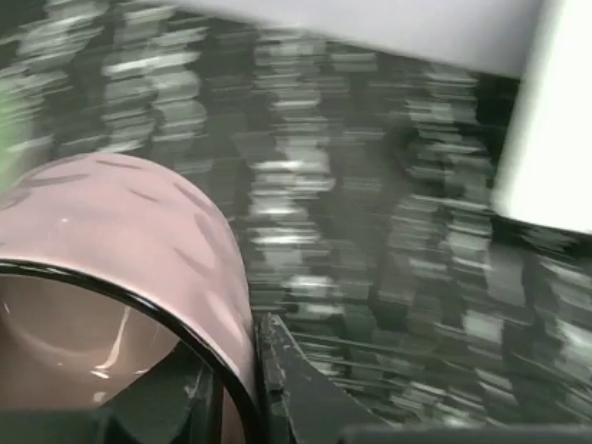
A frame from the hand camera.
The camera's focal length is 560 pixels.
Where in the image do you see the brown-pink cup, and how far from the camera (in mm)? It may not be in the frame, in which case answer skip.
(123, 231), 106 mm

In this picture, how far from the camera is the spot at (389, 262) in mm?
586 mm

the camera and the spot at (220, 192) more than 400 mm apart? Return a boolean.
true

